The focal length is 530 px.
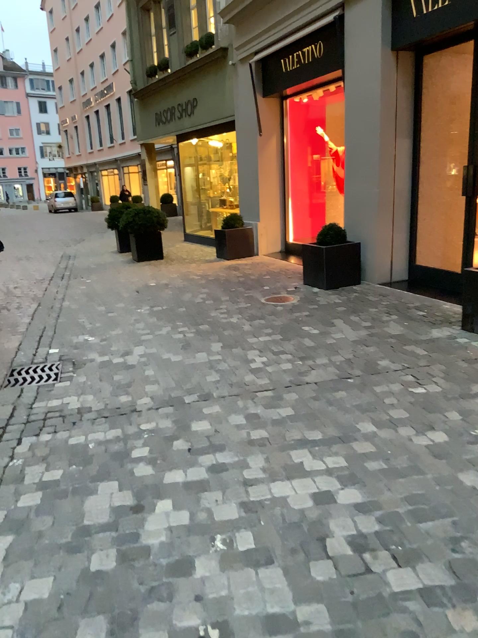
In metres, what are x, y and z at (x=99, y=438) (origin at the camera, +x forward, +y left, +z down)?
(2.83, 0.74, 0.68)

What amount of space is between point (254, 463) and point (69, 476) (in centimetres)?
86

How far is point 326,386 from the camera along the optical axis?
3.34m

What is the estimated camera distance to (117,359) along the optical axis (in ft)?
13.5

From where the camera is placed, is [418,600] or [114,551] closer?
[418,600]

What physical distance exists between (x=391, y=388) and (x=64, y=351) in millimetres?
2665

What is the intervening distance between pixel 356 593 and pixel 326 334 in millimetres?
2848

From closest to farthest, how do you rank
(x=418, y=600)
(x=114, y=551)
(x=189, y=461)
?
1. (x=418, y=600)
2. (x=114, y=551)
3. (x=189, y=461)

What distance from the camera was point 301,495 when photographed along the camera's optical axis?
2.19 m

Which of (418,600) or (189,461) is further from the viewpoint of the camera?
(189,461)

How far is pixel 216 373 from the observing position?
3662 mm

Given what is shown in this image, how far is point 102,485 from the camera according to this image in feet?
7.76

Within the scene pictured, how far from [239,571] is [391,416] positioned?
4.58 ft

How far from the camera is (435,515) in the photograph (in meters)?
2.01

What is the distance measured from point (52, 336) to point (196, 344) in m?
1.48

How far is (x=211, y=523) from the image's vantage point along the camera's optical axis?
2.05m

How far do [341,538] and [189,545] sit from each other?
553 millimetres

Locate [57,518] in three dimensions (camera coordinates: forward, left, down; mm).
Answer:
(2145, 734, 837)

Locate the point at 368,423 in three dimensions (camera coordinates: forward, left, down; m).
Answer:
(2.80, -0.69, 0.59)

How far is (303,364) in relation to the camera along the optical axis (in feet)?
12.3

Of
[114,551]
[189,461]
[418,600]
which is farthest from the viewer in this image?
[189,461]

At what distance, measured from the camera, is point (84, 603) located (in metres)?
1.69
